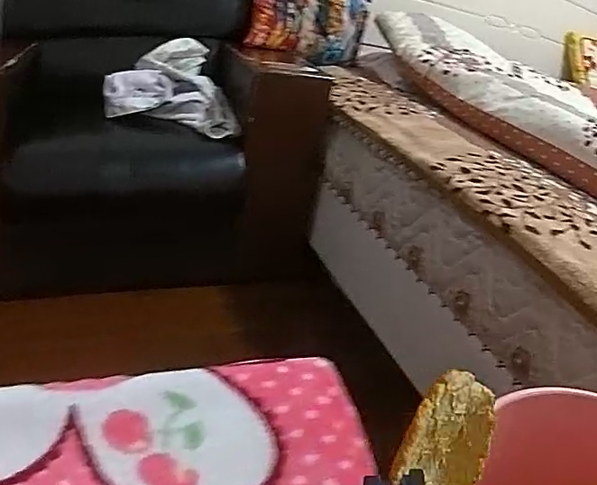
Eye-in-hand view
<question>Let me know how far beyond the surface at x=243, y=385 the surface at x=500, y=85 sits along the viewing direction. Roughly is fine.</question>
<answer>The gap is 831 millimeters.</answer>
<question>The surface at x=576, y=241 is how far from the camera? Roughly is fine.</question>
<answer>Somewhere near 704 millimeters.</answer>
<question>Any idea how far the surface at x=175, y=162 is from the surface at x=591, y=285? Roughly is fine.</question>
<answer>Approximately 879 millimeters.</answer>
